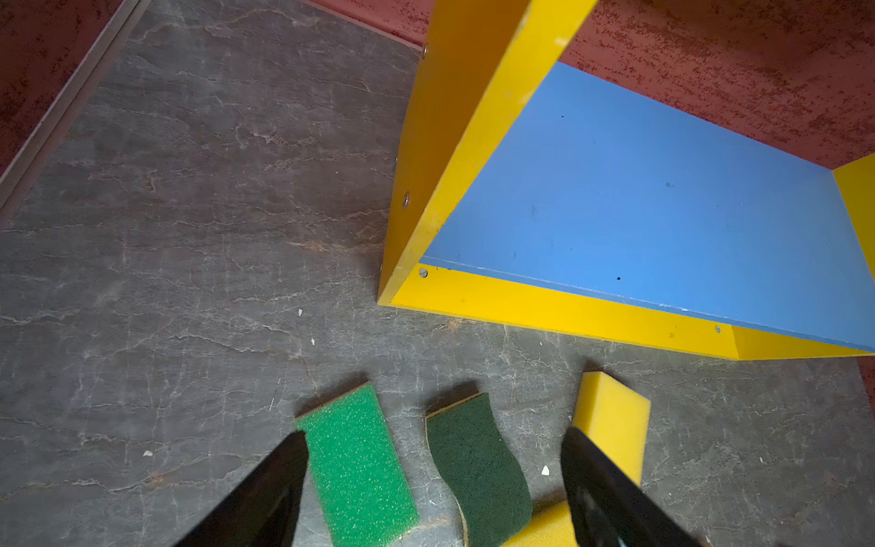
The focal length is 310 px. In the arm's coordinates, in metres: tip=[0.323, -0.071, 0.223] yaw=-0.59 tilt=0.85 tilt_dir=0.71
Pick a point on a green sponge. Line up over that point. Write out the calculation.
Green sponge: at (362, 488)
Going straight down, the gripper lands at: (371, 408)
Offset right in the image ≈ -0.003 m
Offset up in the image ≈ -0.056 m
Image right, in the arm's axes = (cos(yaw), sin(yaw)) = (cos(-0.59), sin(-0.59)) = (0.831, -0.556)
Image up, in the arm's axes = (-sin(yaw), cos(yaw)) = (0.556, 0.831)
Move = offset right * image right + offset up * image up = -0.003 * (0.831, -0.556) + (-0.056) * (0.556, 0.831) = (-0.034, -0.045) m
New position = tip + move = (0.323, -0.071) + (-0.034, -0.045) = (0.289, -0.116) m
Length of the move = sqrt((-0.034)^2 + (-0.045)^2) = 0.056 m
Lined up before the move (within 0.02 m)? 0.056 >= 0.02, so no
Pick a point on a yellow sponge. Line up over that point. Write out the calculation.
Yellow sponge: at (612, 413)
Going straight down, the gripper lands at: (371, 408)
Offset right in the image ≈ 0.249 m
Offset up in the image ≈ -0.009 m
Image right, in the arm's axes = (cos(yaw), sin(yaw)) = (cos(-0.59), sin(-0.59)) = (0.831, -0.556)
Image up, in the arm's axes = (-sin(yaw), cos(yaw)) = (0.556, 0.831)
Move = offset right * image right + offset up * image up = 0.249 * (0.831, -0.556) + (-0.009) * (0.556, 0.831) = (0.202, -0.146) m
New position = tip + move = (0.323, -0.071) + (0.202, -0.146) = (0.525, -0.217) m
Length of the move = sqrt(0.202^2 + (-0.146)^2) = 0.249 m
Lined up before the move (within 0.02 m)? 0.249 >= 0.02, so no
